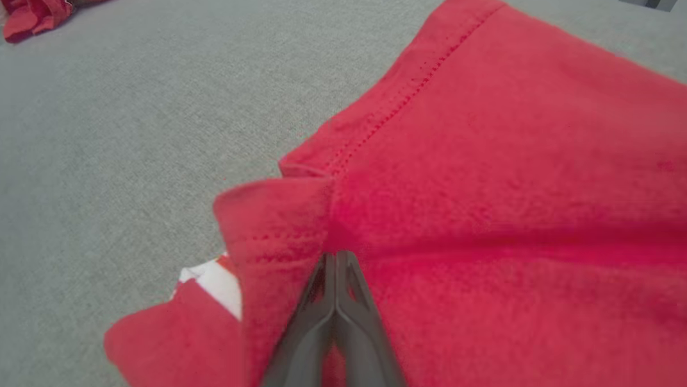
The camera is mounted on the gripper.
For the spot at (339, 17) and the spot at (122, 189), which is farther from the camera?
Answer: Between the spot at (339, 17) and the spot at (122, 189), the more distant from the lens is the spot at (339, 17).
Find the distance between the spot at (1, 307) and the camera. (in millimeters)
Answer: From the viewpoint of this photo, the spot at (1, 307) is 116 mm away.
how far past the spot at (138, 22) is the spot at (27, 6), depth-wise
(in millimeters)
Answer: Relative to the camera, the spot at (27, 6) is deeper than the spot at (138, 22) by 60 mm.
